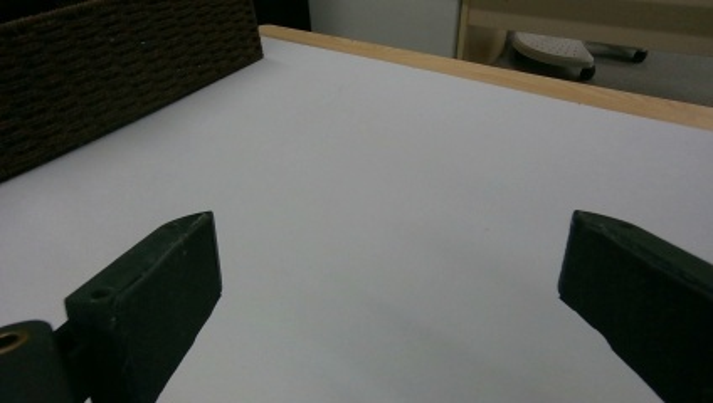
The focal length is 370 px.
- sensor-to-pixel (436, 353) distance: 20.2 cm.
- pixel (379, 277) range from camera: 24.2 cm.
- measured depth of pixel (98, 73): 37.9 cm.
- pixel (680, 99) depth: 143.5 cm.
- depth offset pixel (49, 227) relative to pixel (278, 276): 5.3 cm.
